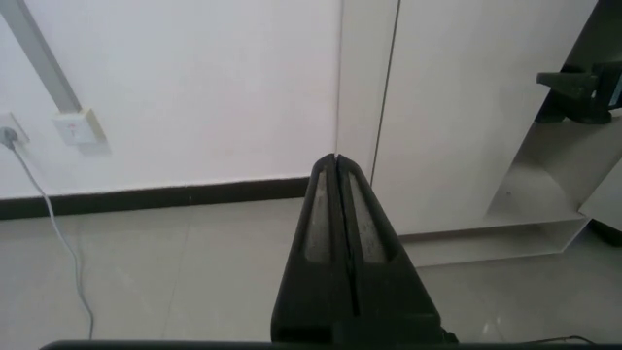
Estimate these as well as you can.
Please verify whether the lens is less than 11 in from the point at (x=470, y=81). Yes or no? No
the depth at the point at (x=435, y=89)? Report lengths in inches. 16.5
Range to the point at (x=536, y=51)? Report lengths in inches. 16.0
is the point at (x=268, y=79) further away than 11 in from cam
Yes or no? Yes
